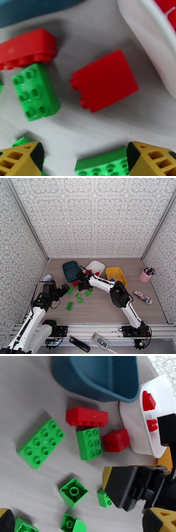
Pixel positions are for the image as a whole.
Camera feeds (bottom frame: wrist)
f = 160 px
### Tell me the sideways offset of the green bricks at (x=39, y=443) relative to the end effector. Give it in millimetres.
Left by 43 millimetres.

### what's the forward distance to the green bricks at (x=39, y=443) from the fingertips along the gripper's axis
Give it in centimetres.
Approximately 12.0 centimetres.

